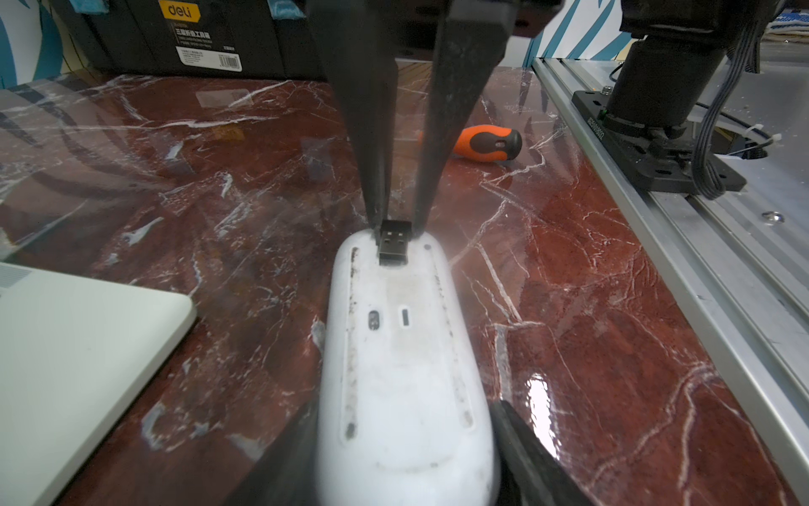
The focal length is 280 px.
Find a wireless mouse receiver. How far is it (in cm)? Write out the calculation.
Location: (393, 243)
Edges: (392, 266), (395, 220)
Size in pixels = sqrt((395 - 392)^2 + (266 - 220)^2) = 46 px
True size ≈ 2.2 cm
Distance from the camera = focal length * true size / size in pixels = 280 * 2.2 / 46 = 13.4 cm
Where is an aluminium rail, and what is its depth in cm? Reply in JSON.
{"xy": [657, 219], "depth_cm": 18.7}
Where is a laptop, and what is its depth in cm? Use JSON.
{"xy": [79, 350], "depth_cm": 11.3}
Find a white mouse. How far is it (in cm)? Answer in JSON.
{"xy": [403, 350], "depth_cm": 9.5}
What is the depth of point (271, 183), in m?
0.218
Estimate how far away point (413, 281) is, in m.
0.116
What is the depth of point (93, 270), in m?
0.154
